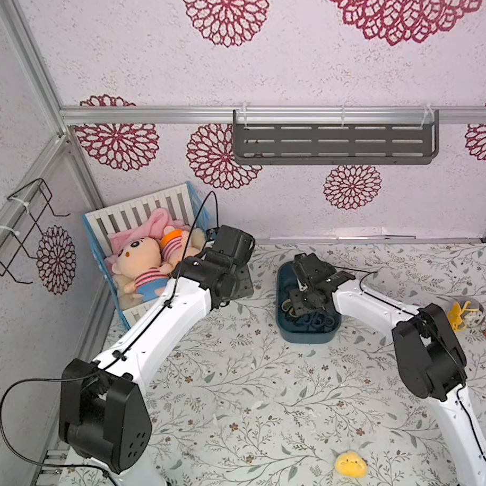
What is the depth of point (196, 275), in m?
0.598
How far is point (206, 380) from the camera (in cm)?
95.2
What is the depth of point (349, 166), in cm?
111.3
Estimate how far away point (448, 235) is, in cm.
128.7
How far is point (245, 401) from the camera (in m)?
0.915
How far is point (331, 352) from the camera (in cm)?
99.5
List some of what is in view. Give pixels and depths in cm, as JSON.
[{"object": "pink plush doll", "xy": [135, 254], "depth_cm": 98.5}]
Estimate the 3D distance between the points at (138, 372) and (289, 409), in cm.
50.7
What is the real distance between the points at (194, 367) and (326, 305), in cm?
38.5
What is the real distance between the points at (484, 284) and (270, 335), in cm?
63.6
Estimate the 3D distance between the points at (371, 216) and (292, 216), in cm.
24.8
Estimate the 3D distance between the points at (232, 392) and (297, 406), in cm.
15.7
